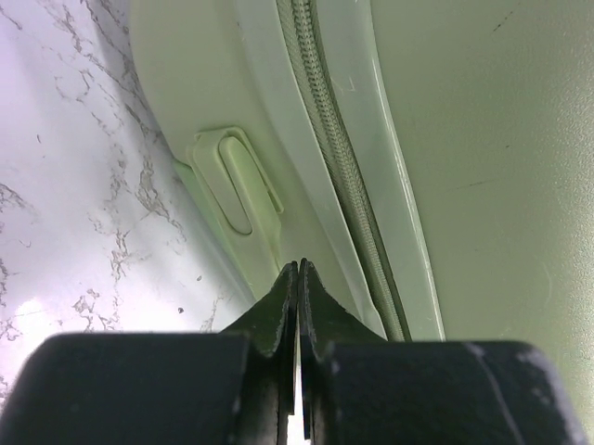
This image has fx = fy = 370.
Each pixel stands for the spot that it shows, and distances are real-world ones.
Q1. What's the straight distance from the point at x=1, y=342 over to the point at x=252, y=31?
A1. 15.3 cm

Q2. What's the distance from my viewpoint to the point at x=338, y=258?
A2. 16.7 cm

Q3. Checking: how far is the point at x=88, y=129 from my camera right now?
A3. 17.1 cm

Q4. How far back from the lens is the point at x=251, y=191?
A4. 14.8 cm

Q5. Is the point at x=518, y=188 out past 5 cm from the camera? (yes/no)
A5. Yes

